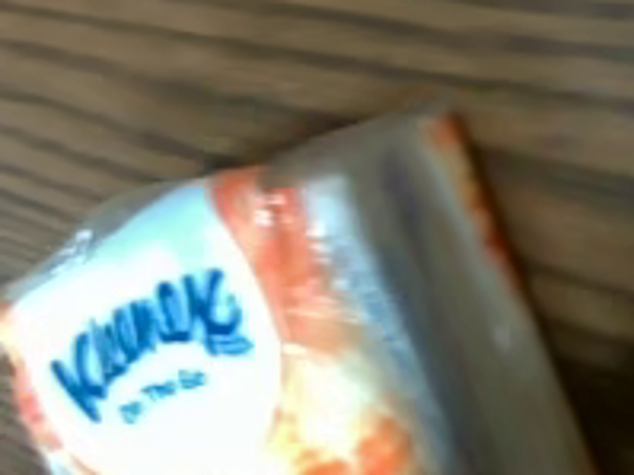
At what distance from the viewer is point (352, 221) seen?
90 mm

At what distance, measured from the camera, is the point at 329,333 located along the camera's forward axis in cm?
9.3

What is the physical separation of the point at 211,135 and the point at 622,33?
51 millimetres

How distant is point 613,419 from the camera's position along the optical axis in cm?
10.0

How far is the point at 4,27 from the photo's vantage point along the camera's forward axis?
0.444 feet

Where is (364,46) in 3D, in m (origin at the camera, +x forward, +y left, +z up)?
(0.103, -0.005, 0.019)

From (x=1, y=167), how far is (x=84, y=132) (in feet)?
0.066

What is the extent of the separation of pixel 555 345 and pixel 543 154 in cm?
2.0

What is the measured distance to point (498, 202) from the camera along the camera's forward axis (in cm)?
9.9

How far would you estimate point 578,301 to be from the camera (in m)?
0.098

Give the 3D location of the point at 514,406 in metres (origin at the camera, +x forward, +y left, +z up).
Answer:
(0.098, -0.019, -0.016)

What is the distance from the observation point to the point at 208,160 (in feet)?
0.400

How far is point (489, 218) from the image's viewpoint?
0.323ft

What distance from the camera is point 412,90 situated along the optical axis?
0.101m

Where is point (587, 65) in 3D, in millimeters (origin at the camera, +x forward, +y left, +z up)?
(89, -24, 15)
